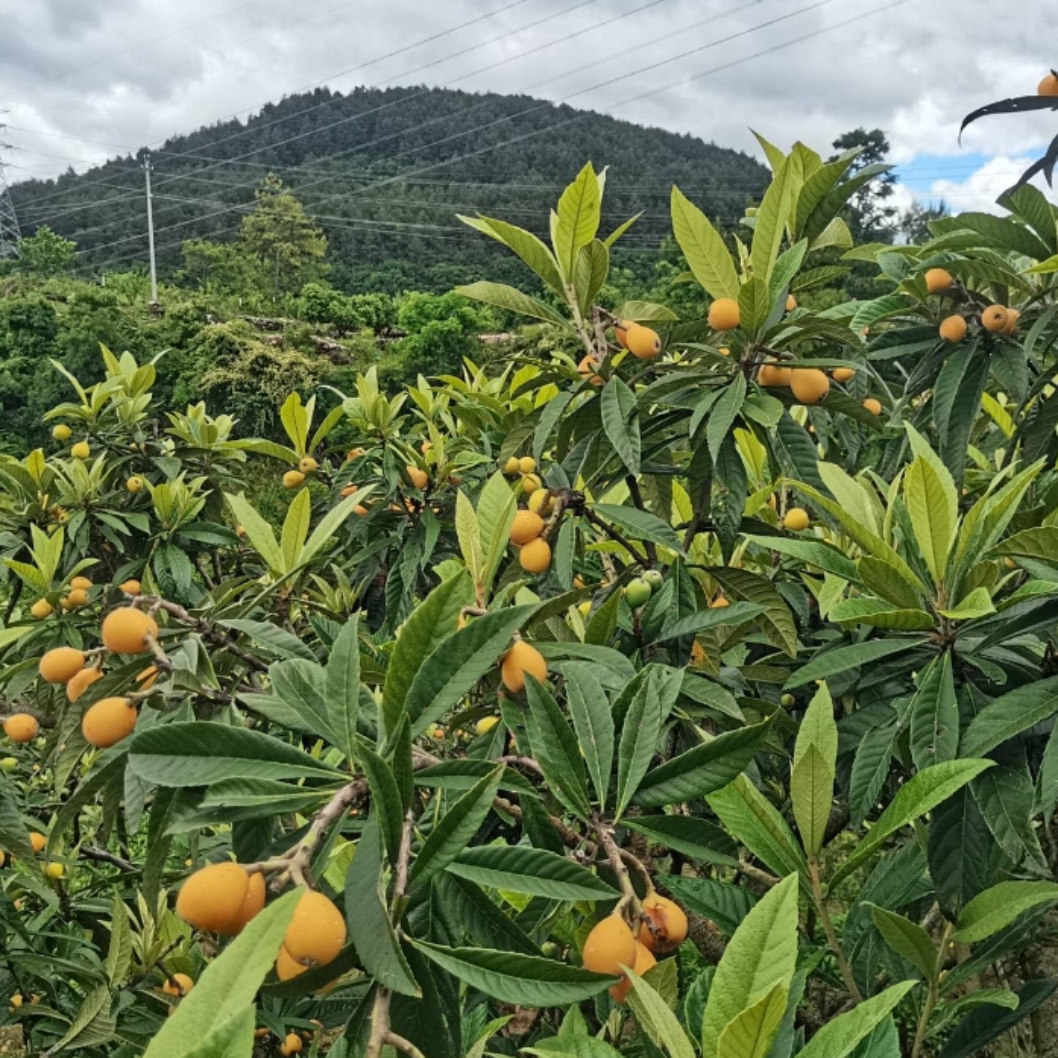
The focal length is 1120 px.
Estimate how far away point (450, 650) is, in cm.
84.4
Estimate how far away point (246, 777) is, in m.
0.800
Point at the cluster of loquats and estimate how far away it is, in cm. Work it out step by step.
Position in the image: (633, 938)
Edge pixels: (592, 972), (679, 906)
Size in pixels = sqrt((679 - 592)^2 + (972 - 906)^2) = 109 px
Actual size ≈ 7.5 cm
Depth = focal length * actual size / size in pixels = 1120 * 7.5 / 109 = 77.1 cm
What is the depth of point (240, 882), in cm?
69.7
